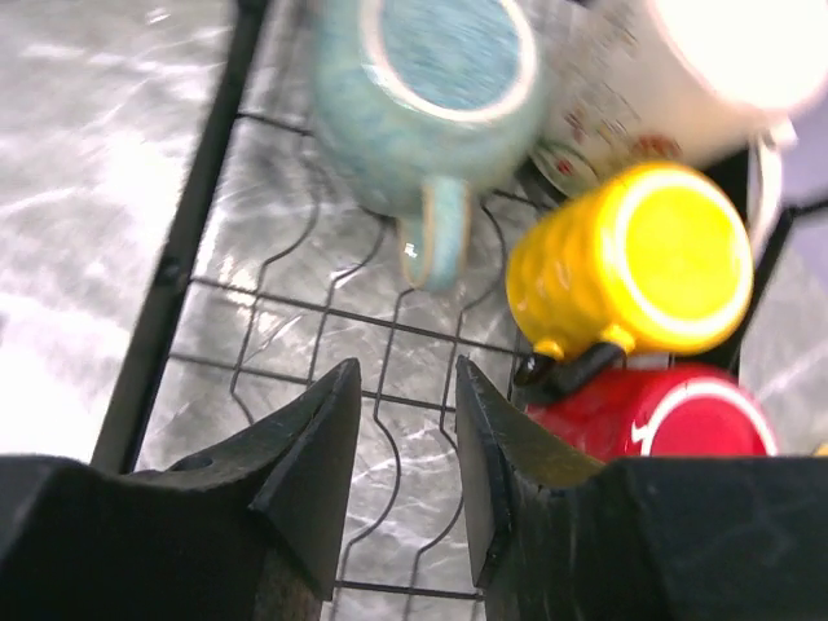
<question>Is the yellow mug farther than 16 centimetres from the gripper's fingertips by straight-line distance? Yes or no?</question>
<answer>No</answer>
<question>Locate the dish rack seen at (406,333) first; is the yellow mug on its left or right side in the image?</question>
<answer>right</answer>
